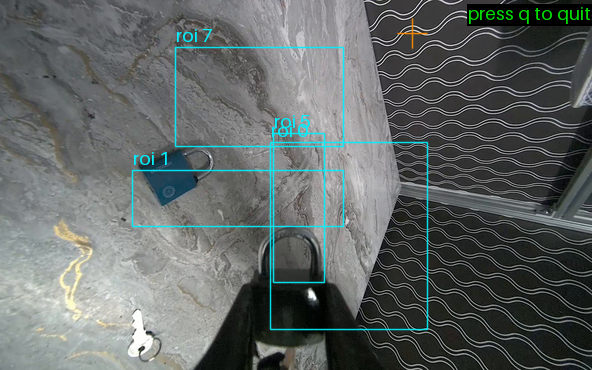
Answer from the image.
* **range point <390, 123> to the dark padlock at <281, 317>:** 67.7cm
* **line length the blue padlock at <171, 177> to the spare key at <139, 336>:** 14.5cm
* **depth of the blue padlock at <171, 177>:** 18.5cm
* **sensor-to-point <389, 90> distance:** 57.0cm
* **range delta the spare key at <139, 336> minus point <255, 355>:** 9.2cm
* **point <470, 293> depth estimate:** 55.8cm
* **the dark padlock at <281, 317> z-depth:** 8.2cm
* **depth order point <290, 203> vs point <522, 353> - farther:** point <522, 353>
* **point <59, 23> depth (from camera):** 13.5cm
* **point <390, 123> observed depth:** 64.7cm
